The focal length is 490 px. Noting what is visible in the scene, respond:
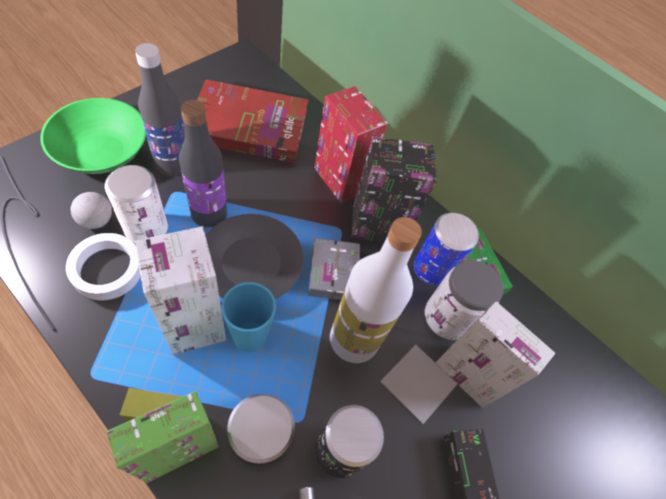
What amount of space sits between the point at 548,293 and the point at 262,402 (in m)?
0.633

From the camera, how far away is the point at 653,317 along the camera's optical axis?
32.39 inches

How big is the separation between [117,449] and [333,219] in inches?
19.18

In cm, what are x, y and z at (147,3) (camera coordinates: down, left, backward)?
(-116.2, 87.5, -229.6)

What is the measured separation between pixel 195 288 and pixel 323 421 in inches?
10.57

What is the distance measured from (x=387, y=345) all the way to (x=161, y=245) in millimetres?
366

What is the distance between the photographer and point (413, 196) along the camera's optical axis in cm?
71.6

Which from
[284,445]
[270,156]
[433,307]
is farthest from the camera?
[270,156]

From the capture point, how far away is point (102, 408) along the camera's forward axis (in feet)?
2.089

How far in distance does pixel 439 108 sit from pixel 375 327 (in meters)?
0.504

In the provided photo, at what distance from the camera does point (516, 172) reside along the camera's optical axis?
0.865m

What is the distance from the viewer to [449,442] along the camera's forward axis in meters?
0.654

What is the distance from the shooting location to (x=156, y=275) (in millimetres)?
523

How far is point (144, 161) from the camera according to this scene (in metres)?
0.850

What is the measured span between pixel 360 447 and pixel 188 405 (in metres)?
0.192

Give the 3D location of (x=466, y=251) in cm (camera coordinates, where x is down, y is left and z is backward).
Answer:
(0.3, -19.3, -70.4)

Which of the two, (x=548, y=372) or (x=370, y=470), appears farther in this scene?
(x=548, y=372)

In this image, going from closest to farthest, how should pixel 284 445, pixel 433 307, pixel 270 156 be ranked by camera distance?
pixel 284 445
pixel 433 307
pixel 270 156

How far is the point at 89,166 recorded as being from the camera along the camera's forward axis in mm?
823

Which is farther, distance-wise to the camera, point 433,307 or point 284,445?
point 433,307

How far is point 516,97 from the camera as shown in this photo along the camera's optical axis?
782 millimetres

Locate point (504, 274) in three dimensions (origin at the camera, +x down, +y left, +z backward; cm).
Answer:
(4.0, -28.2, -79.7)
